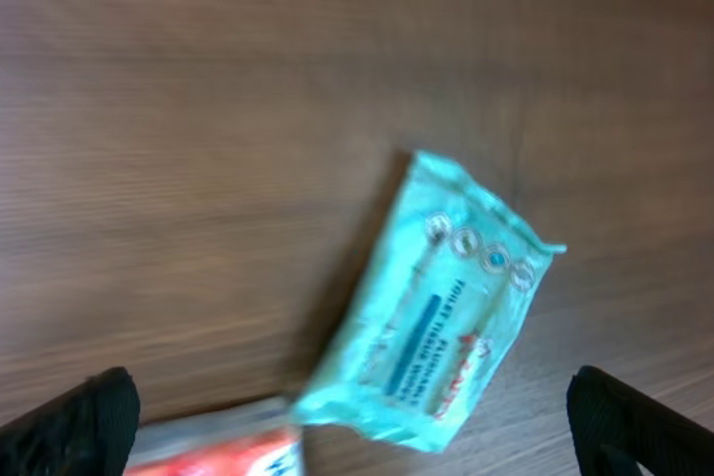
Work out which of the orange-and-white packet and the pale blue pouch is closer to the camera. Tell me briefly.
Answer: The orange-and-white packet is nearer the lens.
What width must the gripper clear to close on the pale blue pouch, in metres? Tell me briefly.
Answer: Maybe 0.073 metres.
From the image, estimate how long the pale blue pouch really is. (Unit: metres) Tell me briefly.
Answer: Best guess, 0.119 metres.
How far is it from the pale blue pouch located at (x=460, y=257) over to the orange-and-white packet located at (x=238, y=442), in metres? Tell me briefly.
Answer: Roughly 0.116 metres in a straight line.
